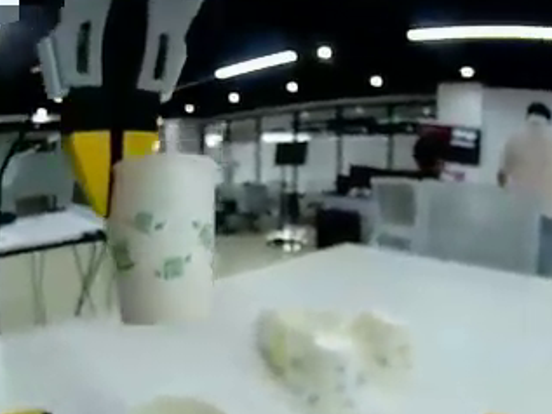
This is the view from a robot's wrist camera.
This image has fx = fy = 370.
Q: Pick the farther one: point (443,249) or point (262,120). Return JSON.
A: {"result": "point (262,120)"}
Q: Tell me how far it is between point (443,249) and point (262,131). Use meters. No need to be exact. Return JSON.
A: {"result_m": 4.8}
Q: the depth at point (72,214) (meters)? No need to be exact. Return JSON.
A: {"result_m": 0.8}
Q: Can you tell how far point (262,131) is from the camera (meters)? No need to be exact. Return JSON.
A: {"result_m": 5.7}
